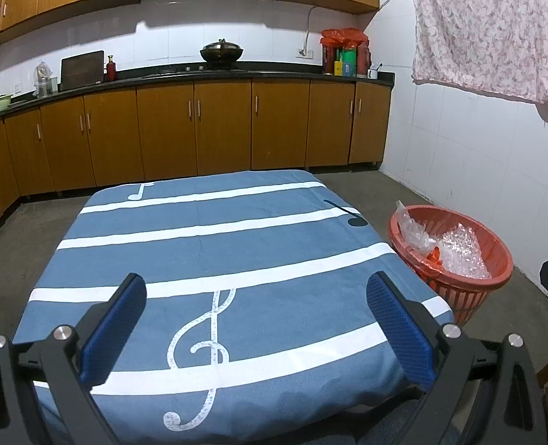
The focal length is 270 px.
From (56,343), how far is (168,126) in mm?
1742

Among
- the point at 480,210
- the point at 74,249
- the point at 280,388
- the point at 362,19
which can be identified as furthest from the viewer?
the point at 362,19

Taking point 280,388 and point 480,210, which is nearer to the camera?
point 280,388

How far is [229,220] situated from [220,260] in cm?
11.3

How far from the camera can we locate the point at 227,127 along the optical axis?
167.5 cm

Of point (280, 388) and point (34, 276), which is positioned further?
point (34, 276)

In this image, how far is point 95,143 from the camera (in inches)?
56.43

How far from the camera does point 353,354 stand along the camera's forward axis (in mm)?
237

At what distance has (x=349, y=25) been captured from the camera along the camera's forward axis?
1980mm

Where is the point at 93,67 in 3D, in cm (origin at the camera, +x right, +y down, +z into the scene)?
(-143.4, -121.5, 151.4)

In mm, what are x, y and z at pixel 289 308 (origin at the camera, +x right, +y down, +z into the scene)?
(18, 98, 294)

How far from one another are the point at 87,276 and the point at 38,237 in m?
1.373

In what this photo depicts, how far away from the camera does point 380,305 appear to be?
0.103m

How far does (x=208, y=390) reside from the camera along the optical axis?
20.0 centimetres

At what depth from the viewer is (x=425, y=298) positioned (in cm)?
29.9

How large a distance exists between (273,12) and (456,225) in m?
2.227

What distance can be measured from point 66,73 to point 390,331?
8.229 ft

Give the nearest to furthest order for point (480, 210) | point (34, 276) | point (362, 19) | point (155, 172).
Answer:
point (34, 276)
point (480, 210)
point (155, 172)
point (362, 19)

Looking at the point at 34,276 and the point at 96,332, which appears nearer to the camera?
the point at 96,332

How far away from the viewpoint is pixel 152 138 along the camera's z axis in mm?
1553

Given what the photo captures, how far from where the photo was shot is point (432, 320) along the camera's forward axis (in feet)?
0.251

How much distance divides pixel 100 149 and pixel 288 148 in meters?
1.330

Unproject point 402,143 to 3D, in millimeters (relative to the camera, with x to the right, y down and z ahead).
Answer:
(1028, -603, 1891)
